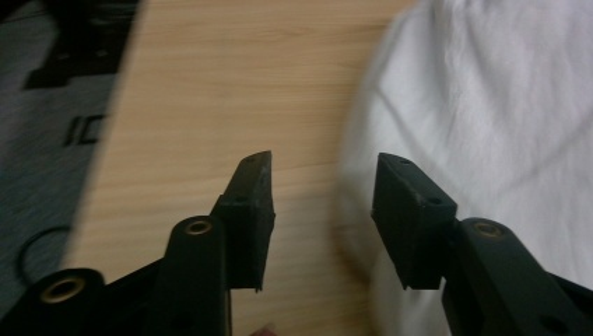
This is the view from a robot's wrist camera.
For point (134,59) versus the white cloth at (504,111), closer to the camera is the white cloth at (504,111).
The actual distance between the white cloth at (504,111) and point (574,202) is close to 7.4cm.
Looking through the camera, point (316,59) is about 25.8cm away.
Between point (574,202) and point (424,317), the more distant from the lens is point (574,202).
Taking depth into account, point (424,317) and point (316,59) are 20.5cm apart.
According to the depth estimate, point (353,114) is 22.2cm from the camera.
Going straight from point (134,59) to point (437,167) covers 25.5cm.
